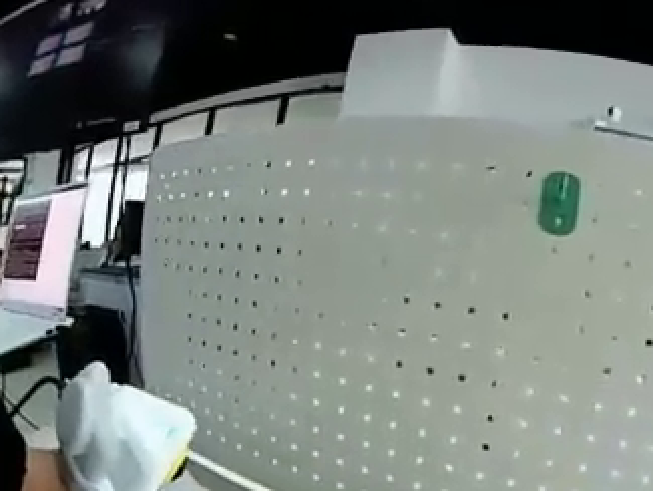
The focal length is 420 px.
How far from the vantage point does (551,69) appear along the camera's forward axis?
2.48m

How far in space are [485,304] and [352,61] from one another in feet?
10.17

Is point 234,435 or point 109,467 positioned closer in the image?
point 109,467

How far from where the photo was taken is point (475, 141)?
289mm

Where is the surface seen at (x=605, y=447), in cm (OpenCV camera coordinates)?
(19.1, 13.7, 22.4)

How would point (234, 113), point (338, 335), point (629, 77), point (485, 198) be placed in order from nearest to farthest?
point (485, 198)
point (338, 335)
point (629, 77)
point (234, 113)

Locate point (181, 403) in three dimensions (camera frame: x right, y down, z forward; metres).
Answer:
(-0.184, 0.173, 0.470)

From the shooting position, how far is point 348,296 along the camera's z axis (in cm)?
34.1

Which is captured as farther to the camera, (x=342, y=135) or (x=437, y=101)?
(x=437, y=101)

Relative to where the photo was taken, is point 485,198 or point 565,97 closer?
point 485,198

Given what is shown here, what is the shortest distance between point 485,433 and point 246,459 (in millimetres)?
265

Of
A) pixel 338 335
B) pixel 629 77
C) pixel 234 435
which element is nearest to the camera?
pixel 338 335

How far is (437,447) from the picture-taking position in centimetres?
29.5

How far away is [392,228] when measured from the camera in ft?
1.05

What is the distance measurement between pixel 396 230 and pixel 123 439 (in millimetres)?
233

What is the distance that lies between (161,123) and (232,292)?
5551 millimetres

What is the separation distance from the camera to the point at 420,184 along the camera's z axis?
310mm

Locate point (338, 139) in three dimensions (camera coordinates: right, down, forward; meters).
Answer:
(0.006, -0.088, 0.352)

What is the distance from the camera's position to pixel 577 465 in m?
0.23

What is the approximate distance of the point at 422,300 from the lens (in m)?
0.30

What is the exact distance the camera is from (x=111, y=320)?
2.46 metres

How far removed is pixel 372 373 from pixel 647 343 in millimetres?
211

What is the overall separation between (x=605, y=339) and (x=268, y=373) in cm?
29.3
